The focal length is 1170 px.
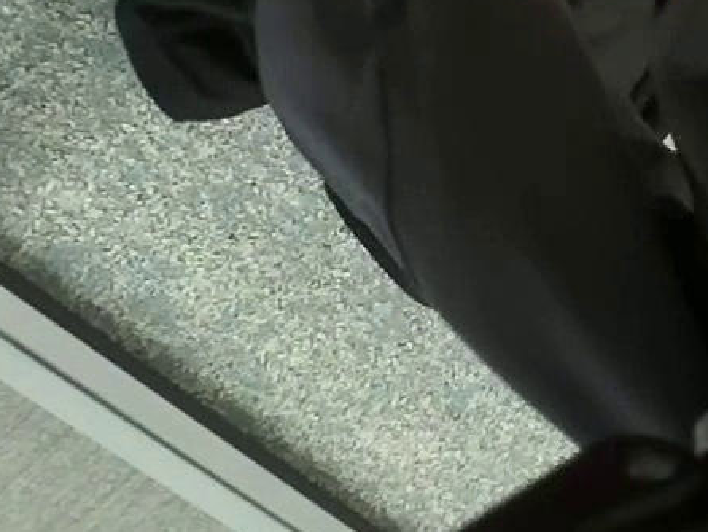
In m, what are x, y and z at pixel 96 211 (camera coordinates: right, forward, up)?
(-0.267, 1.351, 0.060)

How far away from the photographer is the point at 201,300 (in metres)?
1.422

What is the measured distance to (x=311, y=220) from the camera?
4.582 ft

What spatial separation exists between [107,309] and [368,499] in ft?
1.441

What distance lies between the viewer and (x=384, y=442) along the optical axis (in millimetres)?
1566

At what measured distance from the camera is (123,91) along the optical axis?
1.292 meters

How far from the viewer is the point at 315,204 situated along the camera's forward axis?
138.6cm

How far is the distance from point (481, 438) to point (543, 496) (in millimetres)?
1501

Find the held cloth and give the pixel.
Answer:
[490,126]

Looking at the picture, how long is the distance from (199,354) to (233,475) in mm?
159

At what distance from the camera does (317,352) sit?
1484 millimetres

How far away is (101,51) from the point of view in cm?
126.9

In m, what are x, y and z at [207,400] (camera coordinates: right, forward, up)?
(-0.168, 1.490, -0.161)

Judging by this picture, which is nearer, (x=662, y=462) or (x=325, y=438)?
(x=662, y=462)

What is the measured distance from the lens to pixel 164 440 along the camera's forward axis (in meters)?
1.455

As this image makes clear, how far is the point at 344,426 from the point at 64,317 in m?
0.367
